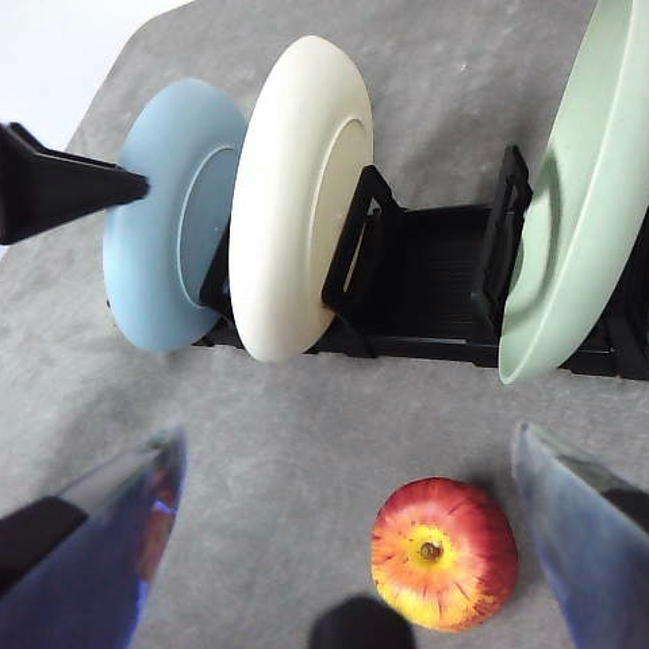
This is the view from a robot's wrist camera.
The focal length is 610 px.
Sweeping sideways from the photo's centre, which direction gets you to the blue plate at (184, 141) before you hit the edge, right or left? left
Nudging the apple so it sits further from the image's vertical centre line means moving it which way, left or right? right
